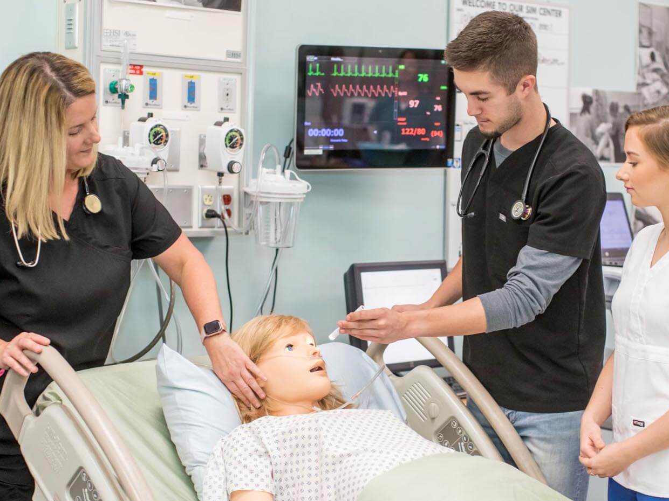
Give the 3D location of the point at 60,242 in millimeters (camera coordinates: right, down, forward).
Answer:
(-603, -17, 1856)

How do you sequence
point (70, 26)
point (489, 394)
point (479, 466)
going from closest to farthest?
point (479, 466) → point (489, 394) → point (70, 26)

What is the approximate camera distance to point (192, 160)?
8.70 feet

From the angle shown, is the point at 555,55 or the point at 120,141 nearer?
the point at 120,141

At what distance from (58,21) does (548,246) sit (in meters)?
1.63

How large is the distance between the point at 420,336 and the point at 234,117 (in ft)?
3.87

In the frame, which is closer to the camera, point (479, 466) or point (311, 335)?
point (479, 466)

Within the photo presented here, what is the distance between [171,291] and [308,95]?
77cm

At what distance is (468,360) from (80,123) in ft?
3.45

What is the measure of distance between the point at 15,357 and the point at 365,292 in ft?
4.65

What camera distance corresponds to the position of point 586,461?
1.67m

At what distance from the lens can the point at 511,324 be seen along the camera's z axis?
171cm

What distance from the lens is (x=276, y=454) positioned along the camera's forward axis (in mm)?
1756

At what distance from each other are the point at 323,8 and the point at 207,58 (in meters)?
0.57

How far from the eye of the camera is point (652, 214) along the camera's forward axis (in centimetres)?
382

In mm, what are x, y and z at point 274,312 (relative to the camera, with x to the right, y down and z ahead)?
(-211, 219, 2959)

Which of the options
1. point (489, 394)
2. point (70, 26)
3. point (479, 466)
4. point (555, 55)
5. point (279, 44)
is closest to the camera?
point (479, 466)

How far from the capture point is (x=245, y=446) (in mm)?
1745

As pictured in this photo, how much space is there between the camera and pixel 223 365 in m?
1.94

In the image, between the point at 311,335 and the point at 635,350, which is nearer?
the point at 635,350

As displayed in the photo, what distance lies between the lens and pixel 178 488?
1.79 meters

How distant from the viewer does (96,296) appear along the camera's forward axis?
1887mm

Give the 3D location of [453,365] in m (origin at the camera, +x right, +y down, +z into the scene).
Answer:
(0.27, 0.27, 1.93)
